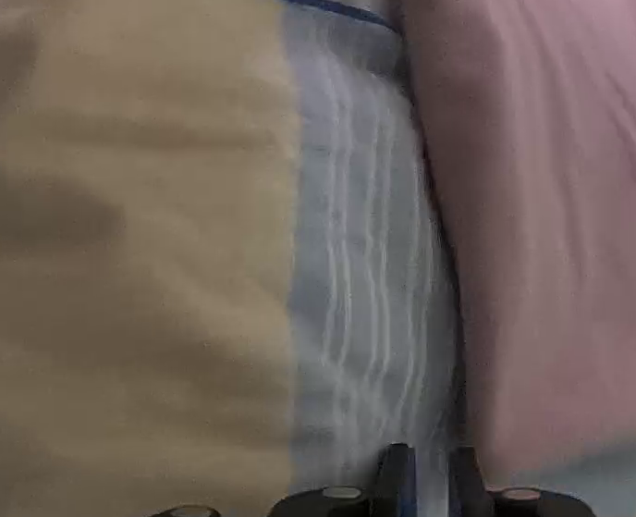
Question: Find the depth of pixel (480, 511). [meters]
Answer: 0.095 m.

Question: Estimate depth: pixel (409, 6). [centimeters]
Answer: 18.8 cm.

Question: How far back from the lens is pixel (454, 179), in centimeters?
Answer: 18.1 cm.

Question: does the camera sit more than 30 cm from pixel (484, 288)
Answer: No.

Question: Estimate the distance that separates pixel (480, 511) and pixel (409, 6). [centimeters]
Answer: 14.4 cm.

